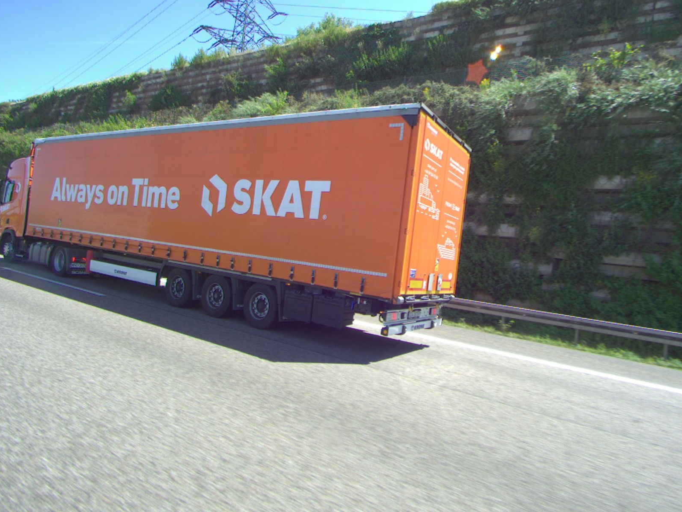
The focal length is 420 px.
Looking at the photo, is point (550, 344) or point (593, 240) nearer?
point (550, 344)

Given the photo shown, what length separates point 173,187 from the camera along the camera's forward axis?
9.97m

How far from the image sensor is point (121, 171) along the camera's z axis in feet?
37.1

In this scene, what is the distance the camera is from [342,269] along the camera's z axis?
7.12 metres

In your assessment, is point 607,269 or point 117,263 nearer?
point 117,263

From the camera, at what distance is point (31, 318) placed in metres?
7.01

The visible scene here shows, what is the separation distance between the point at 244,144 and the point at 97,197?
5.59 metres

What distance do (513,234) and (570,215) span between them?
217cm

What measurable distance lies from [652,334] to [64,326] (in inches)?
484

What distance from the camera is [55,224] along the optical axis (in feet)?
43.2

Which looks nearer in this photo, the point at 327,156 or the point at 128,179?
the point at 327,156

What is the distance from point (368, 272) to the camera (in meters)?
6.81

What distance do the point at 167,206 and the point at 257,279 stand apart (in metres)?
3.39

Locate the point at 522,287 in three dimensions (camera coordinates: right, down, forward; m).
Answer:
(6.39, 1.07, 14.42)

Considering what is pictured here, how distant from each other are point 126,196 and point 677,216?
618 inches

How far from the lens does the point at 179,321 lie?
321 inches

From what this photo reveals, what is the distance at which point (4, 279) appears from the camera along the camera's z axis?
36.3 feet

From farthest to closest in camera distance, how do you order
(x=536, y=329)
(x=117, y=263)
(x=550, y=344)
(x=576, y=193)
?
(x=576, y=193), (x=536, y=329), (x=117, y=263), (x=550, y=344)

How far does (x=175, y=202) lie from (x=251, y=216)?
8.12ft

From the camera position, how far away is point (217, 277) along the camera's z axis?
9128 mm

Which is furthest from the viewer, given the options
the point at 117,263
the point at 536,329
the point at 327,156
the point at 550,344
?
the point at 536,329

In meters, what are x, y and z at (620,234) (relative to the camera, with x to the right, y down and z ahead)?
(8.93, -0.66, 12.92)

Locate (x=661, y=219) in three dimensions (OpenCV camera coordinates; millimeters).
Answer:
(10042, -1096, 12601)
